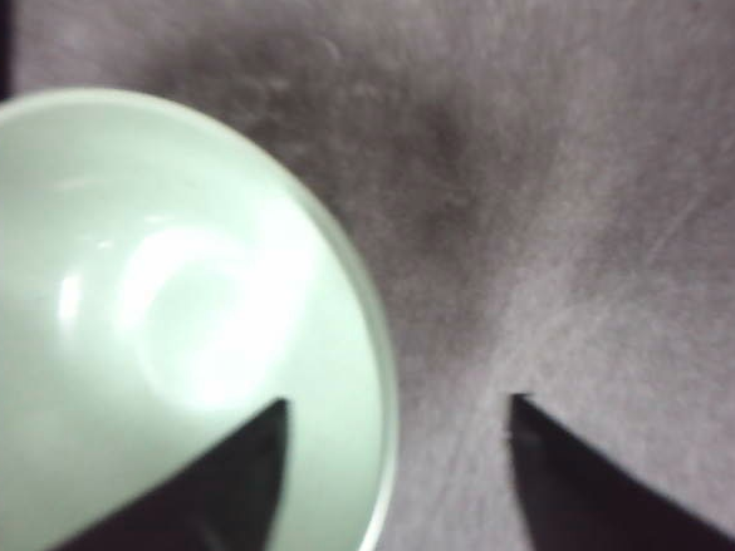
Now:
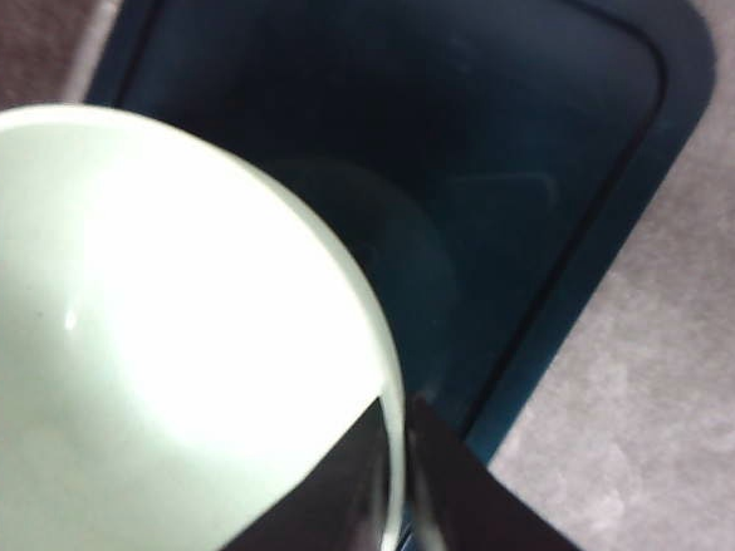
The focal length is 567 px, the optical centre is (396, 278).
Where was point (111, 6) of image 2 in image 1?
out of view
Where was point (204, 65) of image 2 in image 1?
out of view
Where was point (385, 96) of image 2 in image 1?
out of view
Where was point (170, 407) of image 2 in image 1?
out of view
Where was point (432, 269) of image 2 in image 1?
out of view
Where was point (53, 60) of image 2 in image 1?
out of view
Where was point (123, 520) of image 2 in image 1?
out of view
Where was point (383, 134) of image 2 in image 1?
out of view
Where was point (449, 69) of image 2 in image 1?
out of view
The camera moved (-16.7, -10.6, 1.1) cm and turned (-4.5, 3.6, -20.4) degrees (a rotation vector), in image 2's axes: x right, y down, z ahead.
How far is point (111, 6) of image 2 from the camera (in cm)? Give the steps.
Same point in image 1: out of view, so can't triangulate
Depth by eye ≈ 17.1 cm
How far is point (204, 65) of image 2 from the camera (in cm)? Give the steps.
Same point in image 1: out of view, so can't triangulate
Depth by eye ≈ 16.7 cm
